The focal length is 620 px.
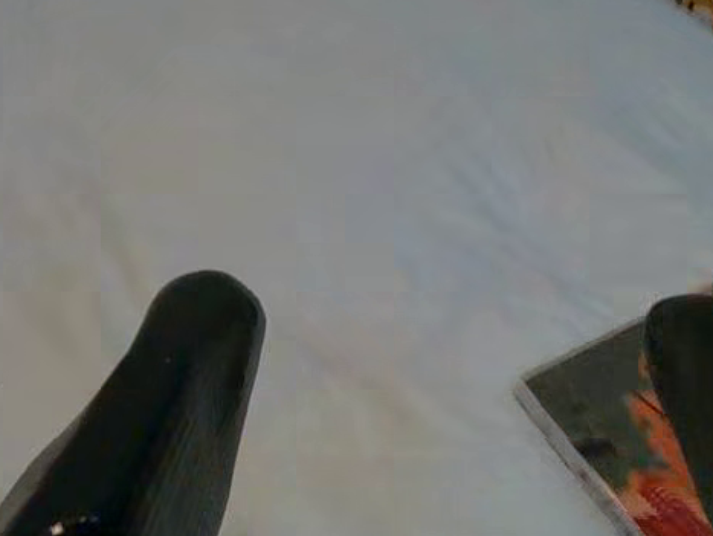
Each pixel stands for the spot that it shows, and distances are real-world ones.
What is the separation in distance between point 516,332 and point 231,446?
21.0 centimetres

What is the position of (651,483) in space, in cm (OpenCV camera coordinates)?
(10.8, 7.9, 21.9)

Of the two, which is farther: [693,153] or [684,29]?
[684,29]

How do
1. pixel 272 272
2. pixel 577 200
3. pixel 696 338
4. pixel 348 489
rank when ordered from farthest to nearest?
pixel 577 200, pixel 272 272, pixel 348 489, pixel 696 338

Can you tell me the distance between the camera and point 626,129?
449 millimetres

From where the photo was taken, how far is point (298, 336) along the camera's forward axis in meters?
0.260

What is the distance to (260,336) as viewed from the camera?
0.101m

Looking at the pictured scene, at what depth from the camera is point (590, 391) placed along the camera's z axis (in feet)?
0.805

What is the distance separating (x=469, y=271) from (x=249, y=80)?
21.7cm

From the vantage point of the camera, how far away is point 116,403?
0.068m

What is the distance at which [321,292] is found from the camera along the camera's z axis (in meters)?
0.281

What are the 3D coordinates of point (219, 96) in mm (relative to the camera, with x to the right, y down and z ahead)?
(-87, -108, 401)

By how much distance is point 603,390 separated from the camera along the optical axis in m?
0.246

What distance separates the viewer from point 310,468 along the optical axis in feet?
0.708

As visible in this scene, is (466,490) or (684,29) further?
(684,29)

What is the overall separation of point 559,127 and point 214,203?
256 mm

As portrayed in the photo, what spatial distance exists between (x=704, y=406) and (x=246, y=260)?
0.756 ft
